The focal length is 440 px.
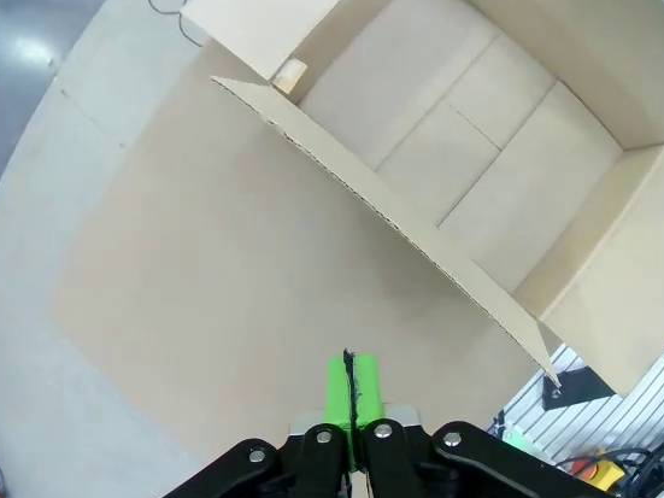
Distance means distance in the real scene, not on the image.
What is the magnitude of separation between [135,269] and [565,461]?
786 millimetres

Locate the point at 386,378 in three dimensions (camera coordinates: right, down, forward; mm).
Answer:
(69, 162, 531)

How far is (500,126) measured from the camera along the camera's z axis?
1.581ft

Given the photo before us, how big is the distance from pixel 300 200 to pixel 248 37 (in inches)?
7.98

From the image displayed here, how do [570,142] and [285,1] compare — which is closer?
[285,1]

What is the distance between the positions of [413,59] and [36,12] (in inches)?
78.46

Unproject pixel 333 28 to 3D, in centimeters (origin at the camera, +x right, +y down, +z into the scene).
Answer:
(0.3, -23.3, 42.2)

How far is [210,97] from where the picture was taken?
0.520 m

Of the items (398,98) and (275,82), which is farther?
(398,98)

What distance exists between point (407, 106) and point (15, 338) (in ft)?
6.625

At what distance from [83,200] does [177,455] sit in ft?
3.562

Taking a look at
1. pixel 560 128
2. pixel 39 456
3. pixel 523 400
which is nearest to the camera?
pixel 560 128

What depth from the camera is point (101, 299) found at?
1.870ft

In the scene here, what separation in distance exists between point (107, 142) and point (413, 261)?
4.646ft

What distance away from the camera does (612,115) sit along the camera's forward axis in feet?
1.396

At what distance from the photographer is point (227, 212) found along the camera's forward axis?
0.533m

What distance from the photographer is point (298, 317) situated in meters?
0.536

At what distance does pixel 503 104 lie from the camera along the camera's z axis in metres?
0.479

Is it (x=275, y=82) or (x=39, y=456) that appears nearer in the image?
(x=275, y=82)

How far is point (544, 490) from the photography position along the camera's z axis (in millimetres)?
76

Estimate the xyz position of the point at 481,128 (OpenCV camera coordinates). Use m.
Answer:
(0.178, -0.143, 0.485)

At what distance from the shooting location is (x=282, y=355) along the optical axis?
54.3 cm

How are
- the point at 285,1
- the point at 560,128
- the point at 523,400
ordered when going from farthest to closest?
1. the point at 523,400
2. the point at 560,128
3. the point at 285,1
